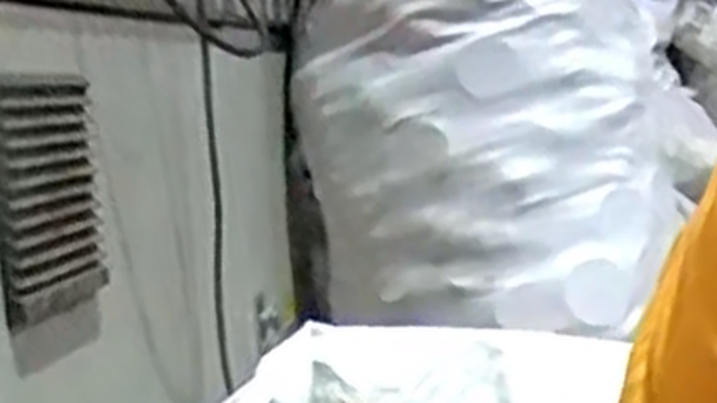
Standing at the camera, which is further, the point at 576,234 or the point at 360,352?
the point at 576,234

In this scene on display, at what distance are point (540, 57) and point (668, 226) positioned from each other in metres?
0.23

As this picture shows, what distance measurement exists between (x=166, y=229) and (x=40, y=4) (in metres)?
0.27

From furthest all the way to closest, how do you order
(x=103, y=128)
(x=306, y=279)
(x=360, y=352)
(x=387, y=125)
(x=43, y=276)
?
(x=306, y=279) > (x=387, y=125) > (x=103, y=128) > (x=43, y=276) > (x=360, y=352)

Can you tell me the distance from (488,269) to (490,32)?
24.3 centimetres

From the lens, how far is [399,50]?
4.394ft

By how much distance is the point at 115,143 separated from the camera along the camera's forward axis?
974 millimetres

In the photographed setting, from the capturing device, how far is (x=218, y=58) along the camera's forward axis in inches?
44.30

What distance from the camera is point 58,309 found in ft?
2.72

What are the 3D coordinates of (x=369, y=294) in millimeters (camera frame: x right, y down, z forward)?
(11, 98, 1381)

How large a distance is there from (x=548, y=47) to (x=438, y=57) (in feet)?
0.38

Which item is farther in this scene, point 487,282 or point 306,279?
point 306,279

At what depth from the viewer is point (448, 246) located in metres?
1.37

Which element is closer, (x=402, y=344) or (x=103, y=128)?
(x=402, y=344)

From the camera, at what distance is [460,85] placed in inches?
52.55

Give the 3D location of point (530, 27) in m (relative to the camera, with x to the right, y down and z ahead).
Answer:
(0.175, -0.177, 1.338)

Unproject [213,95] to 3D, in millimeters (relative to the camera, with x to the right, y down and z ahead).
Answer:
(-124, -91, 1130)

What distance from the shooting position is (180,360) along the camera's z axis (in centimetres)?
111.7

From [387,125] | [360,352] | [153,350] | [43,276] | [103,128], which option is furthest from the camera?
[387,125]

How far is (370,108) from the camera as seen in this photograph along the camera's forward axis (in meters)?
1.35

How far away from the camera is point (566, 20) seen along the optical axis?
1.35 metres

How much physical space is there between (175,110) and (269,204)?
325 mm

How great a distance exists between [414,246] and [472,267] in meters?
0.07
